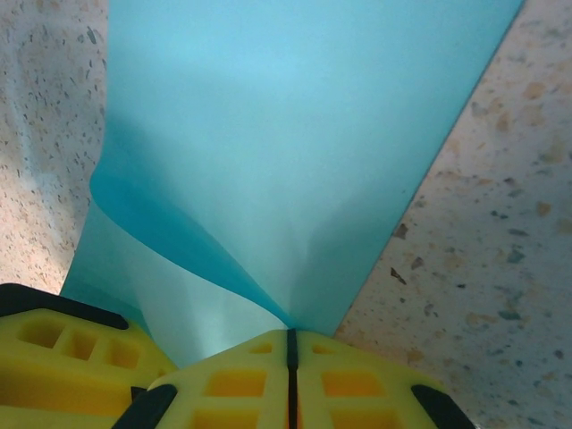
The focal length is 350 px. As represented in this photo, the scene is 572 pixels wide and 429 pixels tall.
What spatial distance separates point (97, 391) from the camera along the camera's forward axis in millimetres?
96

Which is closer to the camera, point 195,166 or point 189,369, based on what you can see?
point 189,369

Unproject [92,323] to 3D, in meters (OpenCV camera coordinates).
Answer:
(-0.062, 0.034, 0.111)

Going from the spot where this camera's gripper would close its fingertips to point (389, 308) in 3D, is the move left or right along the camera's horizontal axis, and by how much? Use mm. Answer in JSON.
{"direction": "right", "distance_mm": 21}

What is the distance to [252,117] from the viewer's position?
0.266 feet

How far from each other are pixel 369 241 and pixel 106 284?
11.6 centimetres

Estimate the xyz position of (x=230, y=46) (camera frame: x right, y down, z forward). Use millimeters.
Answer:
(-13, -39, 78)

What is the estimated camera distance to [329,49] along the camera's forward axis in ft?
0.218

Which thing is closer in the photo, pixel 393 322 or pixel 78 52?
pixel 393 322

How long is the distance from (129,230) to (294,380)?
0.085 meters

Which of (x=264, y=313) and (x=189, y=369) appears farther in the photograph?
(x=264, y=313)

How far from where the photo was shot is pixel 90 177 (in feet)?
0.423

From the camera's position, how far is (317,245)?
3.24 inches

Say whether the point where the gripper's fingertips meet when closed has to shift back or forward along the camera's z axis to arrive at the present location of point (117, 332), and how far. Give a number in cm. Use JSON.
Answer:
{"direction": "forward", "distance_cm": 2.0}

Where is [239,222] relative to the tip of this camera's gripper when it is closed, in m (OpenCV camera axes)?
(-0.014, -0.034, 0.001)

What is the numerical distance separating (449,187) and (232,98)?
5.2 cm

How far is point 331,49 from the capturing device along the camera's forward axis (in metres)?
0.066

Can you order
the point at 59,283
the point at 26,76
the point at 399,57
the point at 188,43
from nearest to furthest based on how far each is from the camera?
the point at 399,57 → the point at 188,43 → the point at 26,76 → the point at 59,283

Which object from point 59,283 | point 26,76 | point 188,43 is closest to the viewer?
point 188,43

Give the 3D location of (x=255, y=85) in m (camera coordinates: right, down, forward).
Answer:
(-0.007, -0.030, 0.078)

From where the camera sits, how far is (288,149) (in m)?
0.079

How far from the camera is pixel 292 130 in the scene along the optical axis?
76mm

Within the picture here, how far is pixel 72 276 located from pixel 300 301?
118 millimetres

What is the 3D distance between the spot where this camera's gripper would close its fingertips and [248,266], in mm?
25

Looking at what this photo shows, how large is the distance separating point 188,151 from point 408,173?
6.0cm

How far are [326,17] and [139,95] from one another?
0.200 feet

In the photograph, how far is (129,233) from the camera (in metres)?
0.125
